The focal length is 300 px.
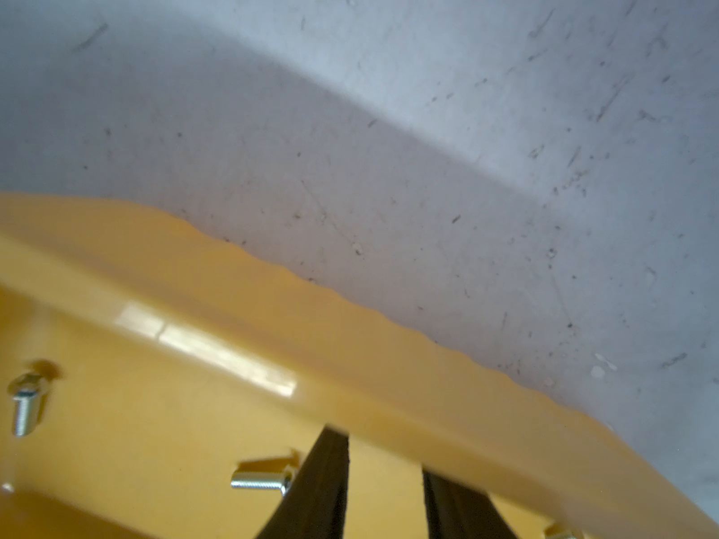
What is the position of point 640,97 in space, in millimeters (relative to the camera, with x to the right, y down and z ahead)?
(88, -50, 87)

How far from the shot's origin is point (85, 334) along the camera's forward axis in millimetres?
112

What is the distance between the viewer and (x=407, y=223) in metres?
0.100

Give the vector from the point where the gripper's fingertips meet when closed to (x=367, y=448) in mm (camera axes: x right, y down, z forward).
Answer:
(-5, 15, 22)

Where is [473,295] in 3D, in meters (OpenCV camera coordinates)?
(0.040, 0.009, 0.103)

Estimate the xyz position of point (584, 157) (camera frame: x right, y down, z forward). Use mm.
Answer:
(73, -34, 92)

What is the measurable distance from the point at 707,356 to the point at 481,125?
4.63 inches

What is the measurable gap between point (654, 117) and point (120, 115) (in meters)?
0.167

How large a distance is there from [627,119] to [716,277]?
63mm

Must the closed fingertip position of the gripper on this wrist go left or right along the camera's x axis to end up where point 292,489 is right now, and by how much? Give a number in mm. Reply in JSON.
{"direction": "left", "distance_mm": 23}

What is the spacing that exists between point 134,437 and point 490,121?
164 mm

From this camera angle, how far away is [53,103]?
9.9 centimetres

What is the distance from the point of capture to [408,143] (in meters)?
0.094

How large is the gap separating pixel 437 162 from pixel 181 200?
0.274 feet

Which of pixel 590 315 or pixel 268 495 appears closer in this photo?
pixel 590 315

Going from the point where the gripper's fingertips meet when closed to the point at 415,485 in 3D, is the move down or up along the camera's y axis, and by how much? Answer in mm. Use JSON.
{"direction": "down", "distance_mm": 31}

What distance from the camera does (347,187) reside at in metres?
0.098

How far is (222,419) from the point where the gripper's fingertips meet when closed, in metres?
0.063

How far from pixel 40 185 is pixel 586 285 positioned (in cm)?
18.4

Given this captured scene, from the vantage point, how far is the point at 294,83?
0.304 ft

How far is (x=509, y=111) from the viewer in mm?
90

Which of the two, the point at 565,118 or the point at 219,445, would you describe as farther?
the point at 219,445

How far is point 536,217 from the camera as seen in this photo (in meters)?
0.097

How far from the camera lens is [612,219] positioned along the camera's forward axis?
0.095 m
